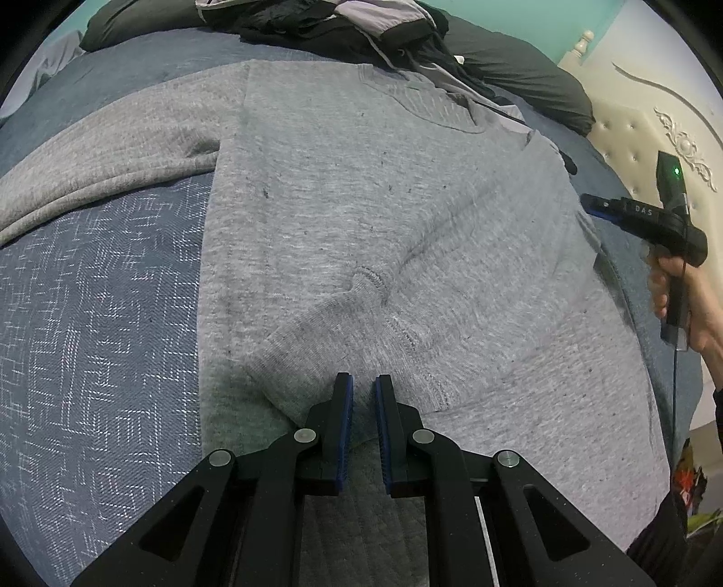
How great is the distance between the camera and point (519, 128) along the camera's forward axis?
0.375 metres

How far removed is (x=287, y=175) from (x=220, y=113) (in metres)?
0.086

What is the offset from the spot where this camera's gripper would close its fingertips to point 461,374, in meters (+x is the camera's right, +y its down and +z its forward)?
(0.050, 0.000, 0.001)

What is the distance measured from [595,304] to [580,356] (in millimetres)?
76

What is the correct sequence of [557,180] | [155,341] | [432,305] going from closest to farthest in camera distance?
[155,341] → [432,305] → [557,180]

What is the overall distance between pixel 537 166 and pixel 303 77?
0.319m

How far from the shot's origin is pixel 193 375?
3.80 inches

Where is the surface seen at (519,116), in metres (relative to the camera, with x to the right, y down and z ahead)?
(0.335, -0.403, 0.419)

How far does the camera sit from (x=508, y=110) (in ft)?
1.318

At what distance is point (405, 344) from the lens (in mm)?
126

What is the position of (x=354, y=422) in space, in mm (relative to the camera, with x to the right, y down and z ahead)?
(-3, 47, 105)

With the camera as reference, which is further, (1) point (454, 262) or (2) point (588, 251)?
(2) point (588, 251)

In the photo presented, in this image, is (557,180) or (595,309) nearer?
(595,309)

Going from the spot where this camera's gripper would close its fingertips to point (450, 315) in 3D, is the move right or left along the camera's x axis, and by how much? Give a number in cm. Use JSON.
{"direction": "right", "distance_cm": 4.7}

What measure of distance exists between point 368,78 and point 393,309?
0.306 metres

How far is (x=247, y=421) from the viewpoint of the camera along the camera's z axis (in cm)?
9.3

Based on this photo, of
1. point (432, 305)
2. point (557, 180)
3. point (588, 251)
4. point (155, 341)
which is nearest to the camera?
point (155, 341)

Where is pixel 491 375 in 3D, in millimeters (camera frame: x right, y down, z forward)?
(70, 38, 137)

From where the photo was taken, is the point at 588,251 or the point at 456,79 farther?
the point at 456,79

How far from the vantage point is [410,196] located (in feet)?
0.556

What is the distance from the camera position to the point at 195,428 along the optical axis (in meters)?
0.087

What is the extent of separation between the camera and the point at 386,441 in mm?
78

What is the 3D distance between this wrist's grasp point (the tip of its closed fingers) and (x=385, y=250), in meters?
0.065

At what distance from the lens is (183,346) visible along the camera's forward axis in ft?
0.329

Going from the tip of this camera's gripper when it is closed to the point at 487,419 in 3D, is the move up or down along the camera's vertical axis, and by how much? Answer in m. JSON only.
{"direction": "down", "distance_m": 0.024}

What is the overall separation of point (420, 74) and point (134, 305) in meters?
0.497
